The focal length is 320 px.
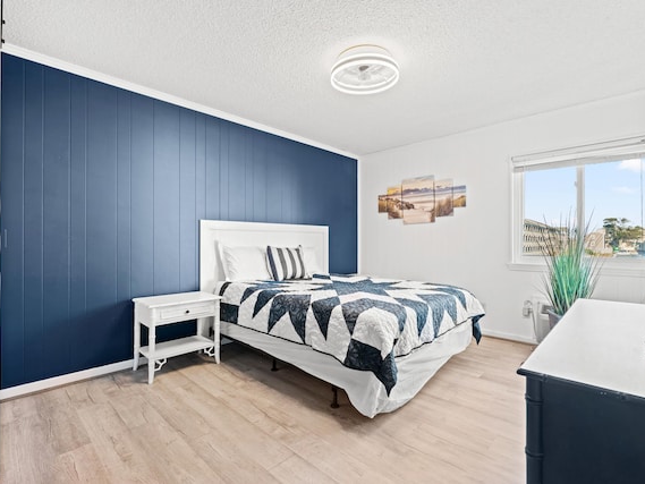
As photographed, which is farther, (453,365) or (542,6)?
(453,365)

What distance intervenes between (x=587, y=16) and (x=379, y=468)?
2854 millimetres

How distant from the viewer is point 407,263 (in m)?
4.52

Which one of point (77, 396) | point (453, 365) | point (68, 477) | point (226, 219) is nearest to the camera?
point (68, 477)

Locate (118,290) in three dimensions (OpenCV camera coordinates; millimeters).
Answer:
(-1736, 416, 2797)

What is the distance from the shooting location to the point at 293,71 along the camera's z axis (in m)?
2.65

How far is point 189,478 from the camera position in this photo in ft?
4.98

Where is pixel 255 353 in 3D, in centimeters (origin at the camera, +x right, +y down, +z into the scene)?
(-66, 110, 322)

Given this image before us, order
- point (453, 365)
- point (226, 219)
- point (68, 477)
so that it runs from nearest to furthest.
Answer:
point (68, 477), point (453, 365), point (226, 219)

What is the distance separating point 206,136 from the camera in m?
3.41

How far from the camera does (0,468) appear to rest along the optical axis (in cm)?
161

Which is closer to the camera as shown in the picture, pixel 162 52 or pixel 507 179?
pixel 162 52

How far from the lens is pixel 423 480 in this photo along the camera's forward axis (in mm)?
1480

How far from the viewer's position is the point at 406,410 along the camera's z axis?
2089 millimetres

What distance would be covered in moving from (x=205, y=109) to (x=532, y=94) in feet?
10.5

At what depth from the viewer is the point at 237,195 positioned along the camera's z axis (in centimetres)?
365

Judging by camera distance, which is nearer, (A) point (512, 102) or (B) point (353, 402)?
(B) point (353, 402)

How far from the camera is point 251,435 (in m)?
1.84

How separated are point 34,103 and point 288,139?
2.44 m

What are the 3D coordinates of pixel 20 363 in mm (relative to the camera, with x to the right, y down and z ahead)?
(-2149, 866, 2361)

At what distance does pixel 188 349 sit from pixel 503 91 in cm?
363

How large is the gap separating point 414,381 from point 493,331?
201 centimetres

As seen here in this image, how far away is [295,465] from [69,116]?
2.97 m
